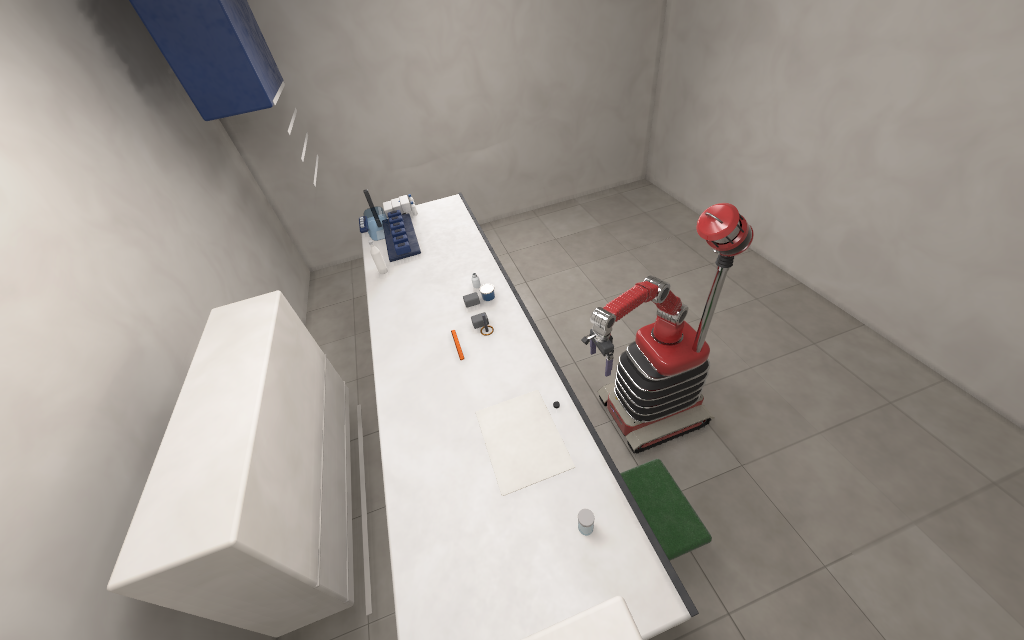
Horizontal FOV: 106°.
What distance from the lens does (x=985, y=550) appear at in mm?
2026

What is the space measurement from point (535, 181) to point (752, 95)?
2369 mm

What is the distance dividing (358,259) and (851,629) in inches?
201.43

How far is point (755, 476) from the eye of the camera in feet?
7.95

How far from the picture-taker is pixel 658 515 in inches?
74.49

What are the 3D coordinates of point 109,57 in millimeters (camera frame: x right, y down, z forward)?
(-2379, -1551, 2289)

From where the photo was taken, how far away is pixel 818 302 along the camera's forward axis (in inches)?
133.66

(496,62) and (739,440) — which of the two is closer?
(739,440)

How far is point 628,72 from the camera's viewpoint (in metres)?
4.43

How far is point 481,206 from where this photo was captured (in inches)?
193.06

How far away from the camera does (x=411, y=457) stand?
186.5 centimetres

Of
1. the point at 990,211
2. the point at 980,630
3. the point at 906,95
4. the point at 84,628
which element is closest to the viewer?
the point at 84,628

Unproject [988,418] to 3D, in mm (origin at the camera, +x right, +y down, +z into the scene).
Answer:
(3085, 638, 2508)

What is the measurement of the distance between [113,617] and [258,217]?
3264 mm

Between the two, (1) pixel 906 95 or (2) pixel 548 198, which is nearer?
(1) pixel 906 95

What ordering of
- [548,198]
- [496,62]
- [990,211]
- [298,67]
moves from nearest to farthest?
[990,211]
[298,67]
[496,62]
[548,198]

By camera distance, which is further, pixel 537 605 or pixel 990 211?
pixel 990 211

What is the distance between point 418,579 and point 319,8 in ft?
13.92

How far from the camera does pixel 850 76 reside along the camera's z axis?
8.961 ft

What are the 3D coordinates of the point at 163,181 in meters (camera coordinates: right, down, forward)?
(-2.179, -0.866, 2.422)

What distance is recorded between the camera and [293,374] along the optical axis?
1884 mm

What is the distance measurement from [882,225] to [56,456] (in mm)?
4673

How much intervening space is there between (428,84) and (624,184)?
2.87m
